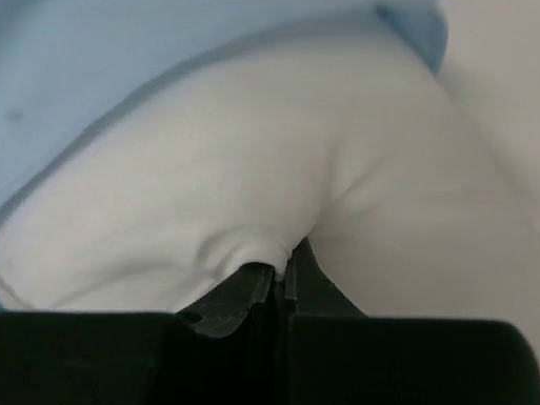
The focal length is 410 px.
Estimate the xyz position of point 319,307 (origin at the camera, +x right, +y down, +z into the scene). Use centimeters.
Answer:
(1.0, 2.0, 8.0)

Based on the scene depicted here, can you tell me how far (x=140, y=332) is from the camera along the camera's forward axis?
0.112ft

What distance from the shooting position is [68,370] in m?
0.03

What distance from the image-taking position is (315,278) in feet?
0.32

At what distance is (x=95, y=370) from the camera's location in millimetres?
32

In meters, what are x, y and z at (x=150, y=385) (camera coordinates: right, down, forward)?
(-0.009, 0.014, 0.032)

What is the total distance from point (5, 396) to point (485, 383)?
3.5cm

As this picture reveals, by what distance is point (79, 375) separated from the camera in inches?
1.28

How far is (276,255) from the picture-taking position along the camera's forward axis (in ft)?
0.38

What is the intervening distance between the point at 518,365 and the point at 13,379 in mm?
38

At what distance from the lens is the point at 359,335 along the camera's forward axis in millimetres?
33

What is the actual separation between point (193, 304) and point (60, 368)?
0.05 meters

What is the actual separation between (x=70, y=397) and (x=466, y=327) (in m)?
0.03

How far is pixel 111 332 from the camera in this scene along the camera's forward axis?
3.4 cm

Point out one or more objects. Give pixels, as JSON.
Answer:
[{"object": "pillowcase", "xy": [115, 22]}, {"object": "pillow", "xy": [273, 190]}]
